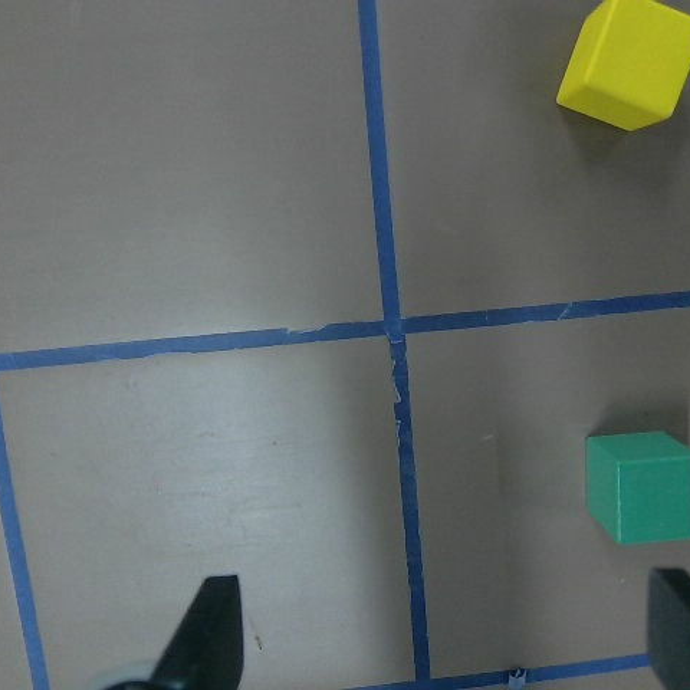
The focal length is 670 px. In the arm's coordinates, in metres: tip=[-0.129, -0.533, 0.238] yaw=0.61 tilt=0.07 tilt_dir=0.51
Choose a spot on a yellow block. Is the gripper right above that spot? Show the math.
Yellow block: pixel (633, 62)
Spot straight below the gripper: (383, 395)
Gap right in the image ≈ 0.125 m
Gap up in the image ≈ 0.175 m
Image right, in the arm's axes = (cos(yaw), sin(yaw)) = (cos(0.61), sin(0.61)) = (0.820, 0.573)
Image up, in the arm's axes = (-sin(yaw), cos(yaw)) = (-0.573, 0.820)
Move = gap right × image right + gap up × image up = 0.125 × (0.820, 0.573) + 0.175 × (-0.573, 0.820) = (0.002, 0.215) m
Target = tip + move = (-0.129, -0.533) + (0.002, 0.215) = (-0.127, -0.318) m
Distance to move = √(0.002² + 0.215²) = 0.215 m
Lined up (within 0.02 m)? 0.215 ≥ 0.02, so no
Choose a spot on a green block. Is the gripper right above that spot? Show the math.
Green block: pixel (641, 488)
Spot straight below the gripper: (383, 395)
Gap right in the image ≈ 0.139 m
Gap up in the image ≈ -0.047 m
Image right, in the arm's axes = (cos(yaw), sin(yaw)) = (cos(0.61), sin(0.61)) = (0.820, 0.573)
Image up, in the arm's axes = (-sin(yaw), cos(yaw)) = (-0.573, 0.820)
Move = gap right × image right + gap up × image up = 0.139 × (0.820, 0.573) + (-0.047) × (-0.573, 0.820) = (0.141, 0.041) m
Target = tip + move = (-0.129, -0.533) + (0.141, 0.041) = (0.012, -0.492) m
Distance to move = √(0.141² + 0.041²) = 0.147 m
Lined up (within 0.02 m)? 0.147 ≥ 0.02, so no
